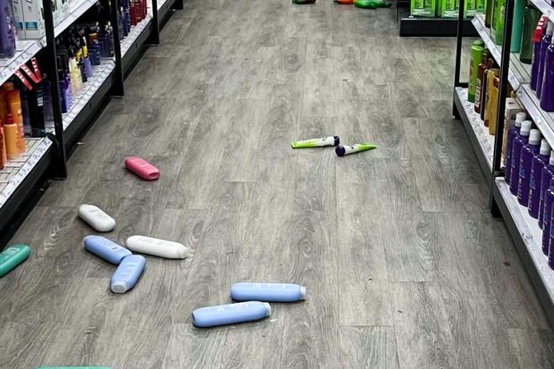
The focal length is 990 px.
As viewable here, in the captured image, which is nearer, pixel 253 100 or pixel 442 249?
pixel 442 249

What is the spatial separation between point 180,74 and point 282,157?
1.86 metres

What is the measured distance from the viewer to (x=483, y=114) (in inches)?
196

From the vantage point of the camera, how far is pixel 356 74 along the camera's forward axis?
6704 millimetres

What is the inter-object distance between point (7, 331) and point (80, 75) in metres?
2.39

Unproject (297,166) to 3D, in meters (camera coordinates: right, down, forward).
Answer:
(0.10, -0.09, 4.95)

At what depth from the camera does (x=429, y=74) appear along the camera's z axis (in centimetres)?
669

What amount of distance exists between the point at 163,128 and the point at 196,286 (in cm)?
205

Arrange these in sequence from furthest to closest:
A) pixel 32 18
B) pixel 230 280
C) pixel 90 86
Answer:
1. pixel 90 86
2. pixel 32 18
3. pixel 230 280

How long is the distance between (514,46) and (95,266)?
2.04m

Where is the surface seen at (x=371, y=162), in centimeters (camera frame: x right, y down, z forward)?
(48, -11, 501)

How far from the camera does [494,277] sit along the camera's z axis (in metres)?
3.75

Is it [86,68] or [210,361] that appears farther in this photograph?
[86,68]

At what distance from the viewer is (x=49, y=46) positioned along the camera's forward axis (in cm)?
464

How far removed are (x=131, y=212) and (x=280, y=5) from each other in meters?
4.96

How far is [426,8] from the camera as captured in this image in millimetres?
7679

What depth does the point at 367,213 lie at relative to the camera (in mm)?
4372

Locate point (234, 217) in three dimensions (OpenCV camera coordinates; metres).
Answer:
(-0.19, 0.14, 4.33)

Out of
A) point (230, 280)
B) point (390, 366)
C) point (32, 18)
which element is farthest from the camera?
point (32, 18)

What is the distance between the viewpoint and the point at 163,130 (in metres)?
5.55

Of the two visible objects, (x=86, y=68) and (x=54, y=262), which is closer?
(x=54, y=262)

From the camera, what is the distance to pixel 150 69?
6.84m

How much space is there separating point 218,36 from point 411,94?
2.14 m
